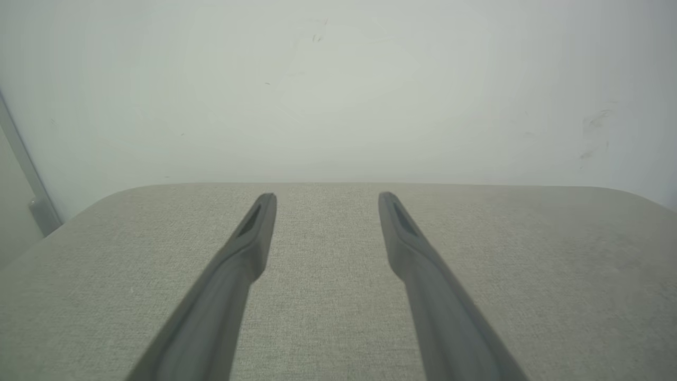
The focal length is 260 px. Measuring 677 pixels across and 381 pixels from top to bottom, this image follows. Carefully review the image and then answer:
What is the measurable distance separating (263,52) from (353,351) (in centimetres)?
55.0

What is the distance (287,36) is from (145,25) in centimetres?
28.4

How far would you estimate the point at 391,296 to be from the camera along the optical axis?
10.23 inches

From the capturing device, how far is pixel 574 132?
2.160 feet

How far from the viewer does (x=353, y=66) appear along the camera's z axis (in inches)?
22.11

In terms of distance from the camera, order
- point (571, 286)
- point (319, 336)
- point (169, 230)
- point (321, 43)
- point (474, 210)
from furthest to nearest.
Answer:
1. point (321, 43)
2. point (474, 210)
3. point (169, 230)
4. point (571, 286)
5. point (319, 336)

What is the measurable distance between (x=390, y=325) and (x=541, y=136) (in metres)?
0.689

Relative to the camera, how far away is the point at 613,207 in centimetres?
43.9

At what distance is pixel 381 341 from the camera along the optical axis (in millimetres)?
220

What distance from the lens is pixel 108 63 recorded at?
535 millimetres

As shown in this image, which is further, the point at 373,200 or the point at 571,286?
the point at 373,200

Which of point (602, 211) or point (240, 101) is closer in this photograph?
point (602, 211)

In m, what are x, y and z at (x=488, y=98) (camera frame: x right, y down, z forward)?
(0.360, -0.195, 0.610)

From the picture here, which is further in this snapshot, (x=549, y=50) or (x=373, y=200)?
(x=549, y=50)

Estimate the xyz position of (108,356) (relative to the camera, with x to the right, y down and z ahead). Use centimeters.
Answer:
(-18.6, 14.3, 20.0)

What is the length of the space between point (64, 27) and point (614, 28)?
1188 mm

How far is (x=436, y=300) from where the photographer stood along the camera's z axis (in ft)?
0.211

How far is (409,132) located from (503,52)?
264 mm

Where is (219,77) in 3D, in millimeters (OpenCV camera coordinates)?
(-252, -223, 559)

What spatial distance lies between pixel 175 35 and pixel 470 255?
0.655m

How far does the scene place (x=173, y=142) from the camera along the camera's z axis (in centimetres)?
62.2

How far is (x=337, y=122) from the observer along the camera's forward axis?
0.615 m

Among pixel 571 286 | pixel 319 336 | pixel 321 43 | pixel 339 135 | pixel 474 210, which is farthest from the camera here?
pixel 339 135
